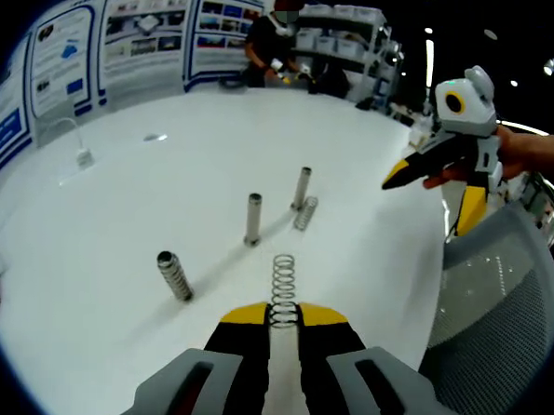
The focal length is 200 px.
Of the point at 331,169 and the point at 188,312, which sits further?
the point at 331,169

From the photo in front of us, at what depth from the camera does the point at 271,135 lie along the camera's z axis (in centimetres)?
44.3

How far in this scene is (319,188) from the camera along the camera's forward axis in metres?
0.30

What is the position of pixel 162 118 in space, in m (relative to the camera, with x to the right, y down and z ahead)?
(-0.352, -0.275, 0.490)

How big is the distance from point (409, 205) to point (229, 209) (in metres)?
0.31

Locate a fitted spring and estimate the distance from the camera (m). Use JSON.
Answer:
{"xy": [173, 274], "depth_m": 0.113}

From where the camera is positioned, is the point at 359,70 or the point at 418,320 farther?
the point at 359,70

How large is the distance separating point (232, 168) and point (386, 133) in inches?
29.85

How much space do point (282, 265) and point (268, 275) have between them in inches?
0.72

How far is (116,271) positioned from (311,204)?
24.2cm

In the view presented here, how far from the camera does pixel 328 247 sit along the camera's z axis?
209 millimetres

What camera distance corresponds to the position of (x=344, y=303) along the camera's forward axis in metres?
0.16

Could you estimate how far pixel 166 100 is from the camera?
72.5 cm

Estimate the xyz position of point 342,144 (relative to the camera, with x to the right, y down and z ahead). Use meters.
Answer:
(0.169, -0.164, 0.477)

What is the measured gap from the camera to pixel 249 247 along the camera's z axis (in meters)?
0.20

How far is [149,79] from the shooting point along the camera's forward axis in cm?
66.7

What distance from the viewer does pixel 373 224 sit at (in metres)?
0.25

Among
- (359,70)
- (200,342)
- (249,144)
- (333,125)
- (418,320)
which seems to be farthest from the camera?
(359,70)
